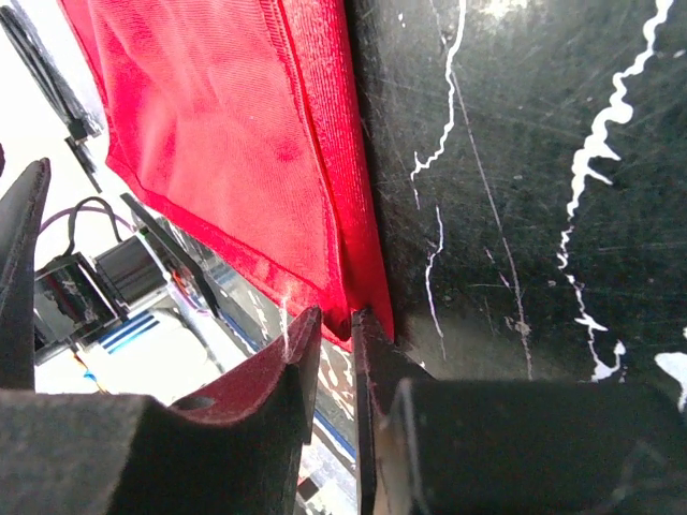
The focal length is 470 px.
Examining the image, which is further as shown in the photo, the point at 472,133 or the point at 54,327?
the point at 54,327

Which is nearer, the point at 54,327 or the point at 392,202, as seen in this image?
the point at 392,202

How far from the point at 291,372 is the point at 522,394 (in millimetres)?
66

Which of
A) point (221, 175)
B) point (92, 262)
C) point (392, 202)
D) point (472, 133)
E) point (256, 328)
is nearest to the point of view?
point (472, 133)

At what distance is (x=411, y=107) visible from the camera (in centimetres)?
8.8

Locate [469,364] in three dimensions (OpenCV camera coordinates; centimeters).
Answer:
(3.4, 2.9, 12.4)

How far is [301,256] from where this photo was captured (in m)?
0.159

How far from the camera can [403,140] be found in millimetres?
95

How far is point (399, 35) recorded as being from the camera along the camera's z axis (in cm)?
8.0

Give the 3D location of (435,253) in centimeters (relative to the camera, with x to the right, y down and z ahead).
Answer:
(2.1, -0.1, 10.8)

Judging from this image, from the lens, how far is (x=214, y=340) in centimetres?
67.8

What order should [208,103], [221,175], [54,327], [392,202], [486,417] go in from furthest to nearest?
1. [54,327]
2. [221,175]
3. [208,103]
4. [392,202]
5. [486,417]

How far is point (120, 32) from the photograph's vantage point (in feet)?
0.575

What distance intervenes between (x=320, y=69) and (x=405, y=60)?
2.3 cm

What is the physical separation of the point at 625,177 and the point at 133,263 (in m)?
0.475

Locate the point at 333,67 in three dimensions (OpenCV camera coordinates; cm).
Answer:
(-0.2, -3.9, 9.5)

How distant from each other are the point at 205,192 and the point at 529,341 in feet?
0.488

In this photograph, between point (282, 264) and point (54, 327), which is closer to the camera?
point (282, 264)

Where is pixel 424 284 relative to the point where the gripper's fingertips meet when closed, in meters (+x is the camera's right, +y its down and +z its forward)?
(0.024, -0.012, -0.029)

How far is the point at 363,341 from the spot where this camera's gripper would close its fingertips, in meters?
0.041

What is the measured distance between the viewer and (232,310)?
0.402 metres

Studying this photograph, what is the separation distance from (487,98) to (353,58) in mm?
33

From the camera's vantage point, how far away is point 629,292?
0.235 feet

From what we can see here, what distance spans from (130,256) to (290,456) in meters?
0.426

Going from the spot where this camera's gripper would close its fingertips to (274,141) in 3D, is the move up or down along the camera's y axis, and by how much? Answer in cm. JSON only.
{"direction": "up", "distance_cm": 5.2}

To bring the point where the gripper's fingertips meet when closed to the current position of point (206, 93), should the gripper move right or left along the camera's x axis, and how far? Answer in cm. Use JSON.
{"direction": "left", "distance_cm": 4.2}

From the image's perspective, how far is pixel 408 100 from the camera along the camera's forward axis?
8.8 centimetres
